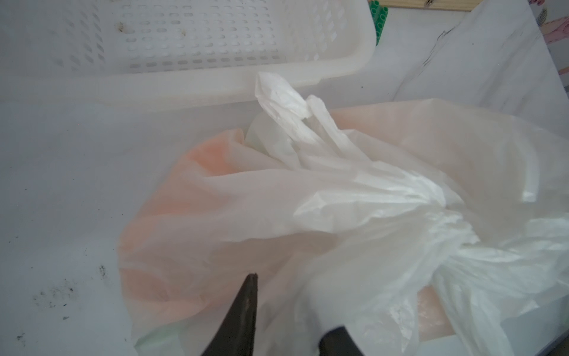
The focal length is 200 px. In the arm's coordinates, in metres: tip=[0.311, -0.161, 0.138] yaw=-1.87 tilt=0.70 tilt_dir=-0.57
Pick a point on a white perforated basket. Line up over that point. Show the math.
White perforated basket: at (158, 53)
Where the gripper would land: (253, 248)
Gap right in the image ~ -0.111 m
Gap up in the image ~ 0.196 m
Image right, in the arm's axes = (cos(yaw), sin(yaw)) = (cos(-1.87), sin(-1.87)) = (-0.295, -0.956)
Image up, in the arm's axes = (-sin(yaw), cos(yaw)) = (0.956, -0.295)
Move = gap right * image right + gap up * image up = -0.111 * (-0.295, -0.956) + 0.196 * (0.956, -0.295) = (0.220, 0.048) m
New position = tip + move = (0.311, -0.161) + (0.220, 0.048) = (0.531, -0.113) m
Distance to move = sqrt(0.220**2 + 0.048**2) = 0.225 m
Lined up before the move (within 0.02 m)? 0.225 >= 0.02, so no
